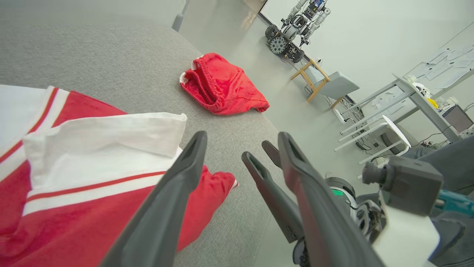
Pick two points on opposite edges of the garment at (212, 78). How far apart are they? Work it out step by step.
True size ≈ 14.2 cm
Edge pixels: (193, 61), (247, 110)
Size in pixels = √((247 − 193)² + (110 − 61)²) = 73 px
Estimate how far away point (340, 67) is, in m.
3.00
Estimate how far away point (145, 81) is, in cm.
27.7
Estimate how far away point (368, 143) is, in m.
2.38
